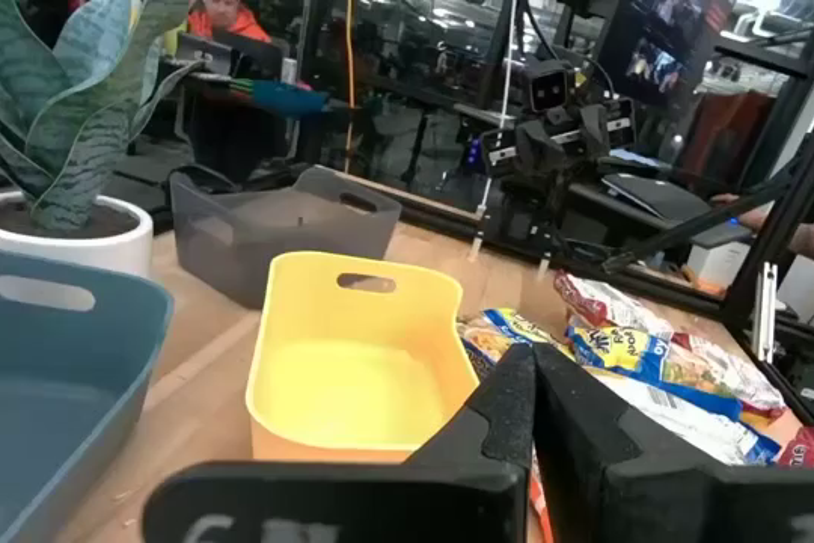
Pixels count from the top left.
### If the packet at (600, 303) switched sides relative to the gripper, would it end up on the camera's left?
Yes.

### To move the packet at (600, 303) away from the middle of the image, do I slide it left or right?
Right.

